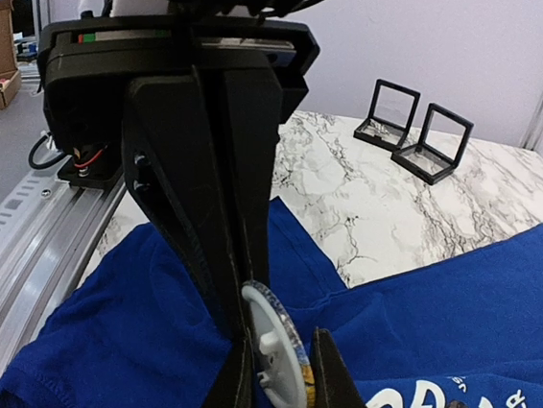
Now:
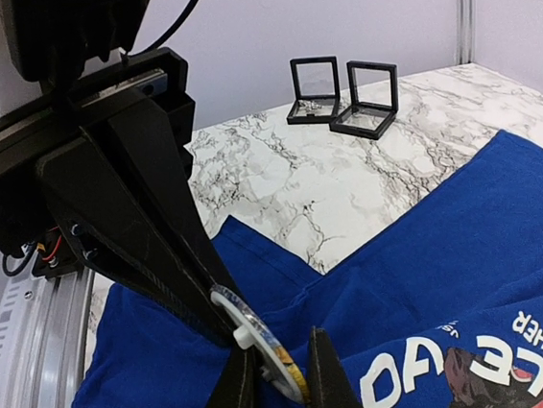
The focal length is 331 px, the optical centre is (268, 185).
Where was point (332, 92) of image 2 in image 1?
[403, 125]
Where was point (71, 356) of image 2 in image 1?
[67, 270]
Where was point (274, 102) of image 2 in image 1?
[345, 111]
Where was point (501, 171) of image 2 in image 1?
[531, 260]
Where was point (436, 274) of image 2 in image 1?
[448, 328]
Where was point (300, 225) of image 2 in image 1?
[339, 233]
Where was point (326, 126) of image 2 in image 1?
[388, 153]
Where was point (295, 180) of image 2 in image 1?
[345, 190]
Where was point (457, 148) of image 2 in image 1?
[499, 223]
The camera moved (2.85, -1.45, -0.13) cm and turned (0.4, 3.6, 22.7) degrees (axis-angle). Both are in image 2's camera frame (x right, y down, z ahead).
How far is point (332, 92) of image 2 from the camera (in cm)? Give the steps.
Match in image 1: (403, 125)
Lens distortion: too large to triangulate
Depth by eye ≈ 49.6 cm
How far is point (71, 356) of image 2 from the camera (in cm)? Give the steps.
Match in image 1: (67, 270)
Lens distortion: too large to triangulate
Depth by eye ≈ 21.0 cm
